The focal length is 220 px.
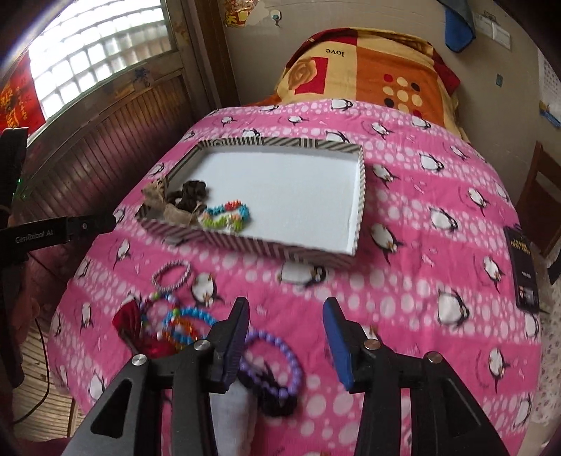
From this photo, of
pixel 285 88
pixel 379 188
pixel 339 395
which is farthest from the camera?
pixel 285 88

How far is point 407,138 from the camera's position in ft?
1.167

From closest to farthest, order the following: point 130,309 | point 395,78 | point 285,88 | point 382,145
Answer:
point 130,309, point 382,145, point 395,78, point 285,88

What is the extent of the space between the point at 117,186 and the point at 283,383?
2.051 ft

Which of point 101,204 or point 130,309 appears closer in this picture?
point 130,309

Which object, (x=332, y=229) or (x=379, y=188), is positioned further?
(x=379, y=188)

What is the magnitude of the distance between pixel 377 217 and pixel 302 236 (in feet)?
0.358

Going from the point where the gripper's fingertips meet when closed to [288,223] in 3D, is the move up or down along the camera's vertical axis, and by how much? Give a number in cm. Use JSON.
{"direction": "up", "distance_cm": 6.9}

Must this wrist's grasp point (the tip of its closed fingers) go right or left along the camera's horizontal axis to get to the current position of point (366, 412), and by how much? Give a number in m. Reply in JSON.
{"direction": "right", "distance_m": 0.025}

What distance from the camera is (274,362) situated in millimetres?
191

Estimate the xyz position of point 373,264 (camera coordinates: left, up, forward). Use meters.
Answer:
(-0.107, -0.019, 0.238)

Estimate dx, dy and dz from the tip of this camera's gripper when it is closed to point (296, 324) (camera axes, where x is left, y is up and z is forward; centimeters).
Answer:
(-1.3, -4.1, 8.1)

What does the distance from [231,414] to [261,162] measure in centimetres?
37.8

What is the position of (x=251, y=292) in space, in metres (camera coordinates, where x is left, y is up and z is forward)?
(0.034, -0.048, 0.236)

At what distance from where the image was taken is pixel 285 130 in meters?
0.416

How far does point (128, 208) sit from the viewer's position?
14.02 inches

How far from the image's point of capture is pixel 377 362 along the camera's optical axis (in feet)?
0.218

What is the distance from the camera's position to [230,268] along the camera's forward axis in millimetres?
257

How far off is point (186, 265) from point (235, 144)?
0.266 meters

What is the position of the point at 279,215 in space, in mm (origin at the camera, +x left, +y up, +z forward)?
(4, 45, 294)

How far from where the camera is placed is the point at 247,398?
0.147 metres

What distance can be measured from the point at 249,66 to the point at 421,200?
0.809 meters

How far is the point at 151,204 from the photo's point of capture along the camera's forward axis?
291 mm

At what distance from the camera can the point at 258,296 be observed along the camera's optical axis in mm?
232

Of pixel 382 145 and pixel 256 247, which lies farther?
pixel 382 145

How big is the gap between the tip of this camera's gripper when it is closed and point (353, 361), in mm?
64

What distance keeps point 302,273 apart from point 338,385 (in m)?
0.128
